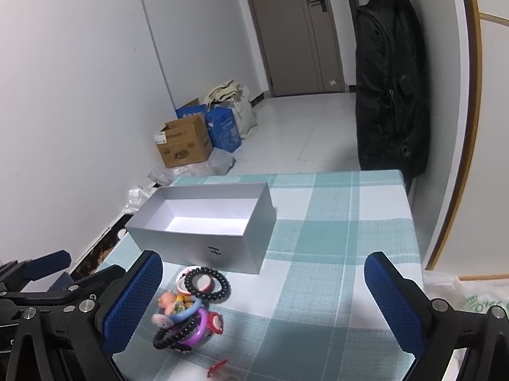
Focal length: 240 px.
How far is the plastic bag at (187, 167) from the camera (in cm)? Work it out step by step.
Real size: about 51.0 cm
Opposite edges: (147, 175), (234, 158)
Apparent size = sqrt((234 - 147)^2 + (175 - 158)^2) = 89 px
Depth = focal length * real size / apparent size = 240 * 51.0 / 89 = 137.5 cm
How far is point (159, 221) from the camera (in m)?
0.352
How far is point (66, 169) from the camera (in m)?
0.812
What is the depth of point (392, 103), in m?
0.396
